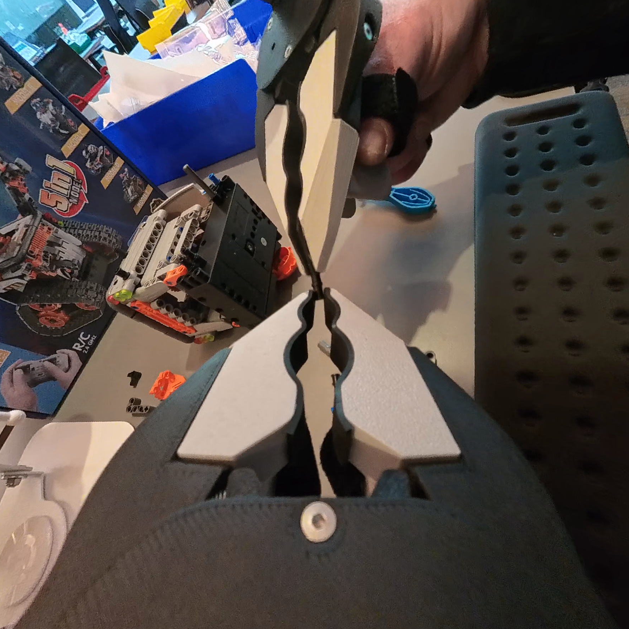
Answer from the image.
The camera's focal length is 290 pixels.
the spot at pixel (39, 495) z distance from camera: 11.0 in
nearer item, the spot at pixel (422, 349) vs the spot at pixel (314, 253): The spot at pixel (314, 253)
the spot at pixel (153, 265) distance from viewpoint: 9.0 in
